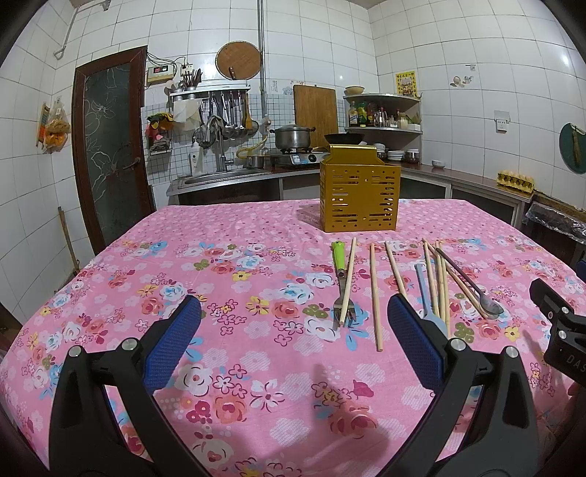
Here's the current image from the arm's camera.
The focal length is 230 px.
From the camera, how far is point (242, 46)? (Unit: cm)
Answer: 128.8cm or so.
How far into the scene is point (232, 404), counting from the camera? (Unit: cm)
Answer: Roughly 13.4cm from the viewpoint.
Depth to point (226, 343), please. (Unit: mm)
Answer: Estimated at 194mm.
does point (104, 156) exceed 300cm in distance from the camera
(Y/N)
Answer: N
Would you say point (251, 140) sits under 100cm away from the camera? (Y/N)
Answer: N
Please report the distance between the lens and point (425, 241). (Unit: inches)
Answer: That's 14.6in.
